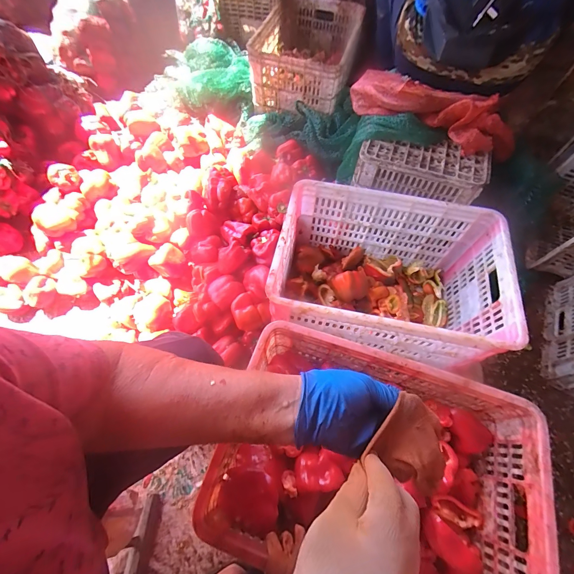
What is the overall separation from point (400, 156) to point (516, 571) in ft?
2.905

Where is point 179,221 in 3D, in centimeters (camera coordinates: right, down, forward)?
(-30.8, -18.7, 84.8)

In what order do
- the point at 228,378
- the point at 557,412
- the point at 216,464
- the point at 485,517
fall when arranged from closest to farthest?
the point at 228,378, the point at 216,464, the point at 485,517, the point at 557,412

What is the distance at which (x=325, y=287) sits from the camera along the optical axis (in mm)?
837

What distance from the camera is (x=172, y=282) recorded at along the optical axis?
82.7cm

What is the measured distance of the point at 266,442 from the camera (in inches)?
11.24

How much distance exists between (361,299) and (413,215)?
25.6 cm

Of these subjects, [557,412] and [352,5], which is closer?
[557,412]

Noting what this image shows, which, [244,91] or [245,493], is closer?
[245,493]

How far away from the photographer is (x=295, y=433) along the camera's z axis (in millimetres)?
277

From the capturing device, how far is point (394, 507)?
232 millimetres

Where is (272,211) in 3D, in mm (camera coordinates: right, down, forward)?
(-42, -218, 855)

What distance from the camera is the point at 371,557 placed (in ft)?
0.697

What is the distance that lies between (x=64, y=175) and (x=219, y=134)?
548 millimetres

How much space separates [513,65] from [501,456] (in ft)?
3.231

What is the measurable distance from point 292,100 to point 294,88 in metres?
0.055

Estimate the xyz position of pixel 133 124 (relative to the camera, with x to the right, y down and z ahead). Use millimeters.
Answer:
(-586, -621, 1126)

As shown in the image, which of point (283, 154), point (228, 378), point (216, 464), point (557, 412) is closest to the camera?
point (228, 378)

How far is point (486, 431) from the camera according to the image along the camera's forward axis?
0.576 metres

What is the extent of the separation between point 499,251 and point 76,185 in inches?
49.29

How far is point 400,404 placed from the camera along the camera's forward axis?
0.983ft

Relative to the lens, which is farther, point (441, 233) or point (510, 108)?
point (510, 108)

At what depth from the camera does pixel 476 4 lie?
0.726 meters
